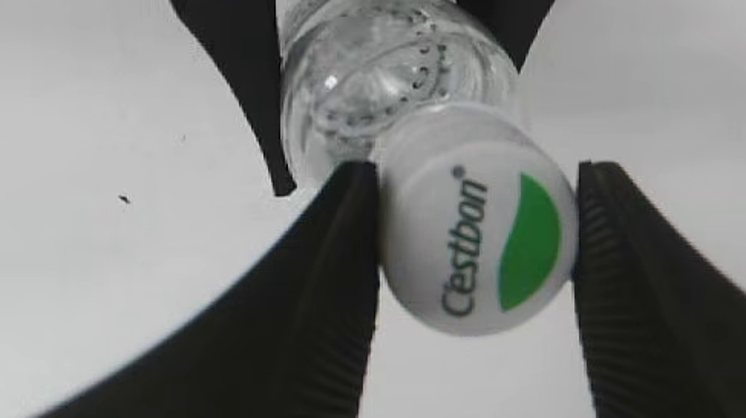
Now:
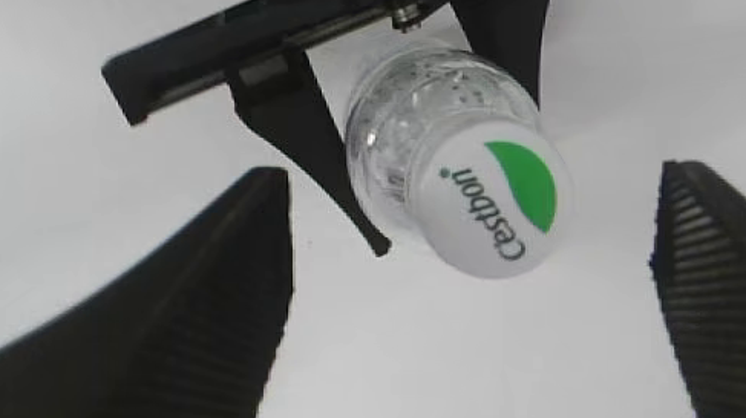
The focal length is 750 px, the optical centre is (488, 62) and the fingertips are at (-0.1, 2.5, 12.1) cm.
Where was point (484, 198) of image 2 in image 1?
[475, 229]
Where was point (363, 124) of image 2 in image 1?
[323, 57]
